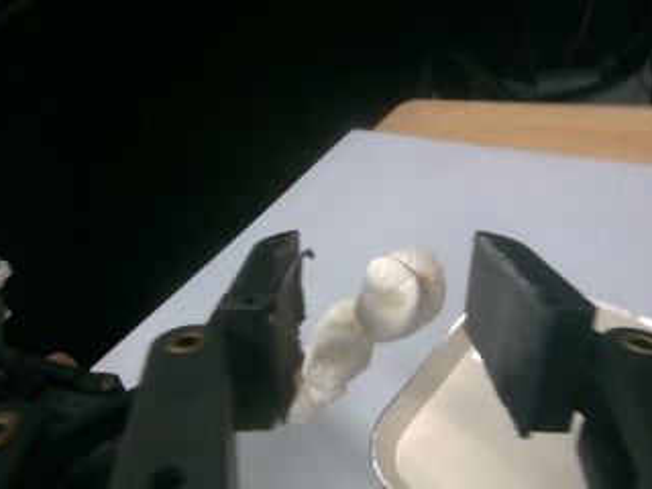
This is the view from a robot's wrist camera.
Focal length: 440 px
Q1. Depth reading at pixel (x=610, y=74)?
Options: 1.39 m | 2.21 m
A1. 1.39 m

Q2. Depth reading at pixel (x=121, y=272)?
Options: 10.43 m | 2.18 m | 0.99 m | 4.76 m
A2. 0.99 m

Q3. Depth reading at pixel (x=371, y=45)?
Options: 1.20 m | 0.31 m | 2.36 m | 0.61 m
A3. 1.20 m

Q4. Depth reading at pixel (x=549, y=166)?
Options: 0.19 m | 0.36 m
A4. 0.36 m

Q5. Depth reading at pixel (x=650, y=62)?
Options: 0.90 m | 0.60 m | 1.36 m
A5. 1.36 m

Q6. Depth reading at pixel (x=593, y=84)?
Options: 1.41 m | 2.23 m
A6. 1.41 m

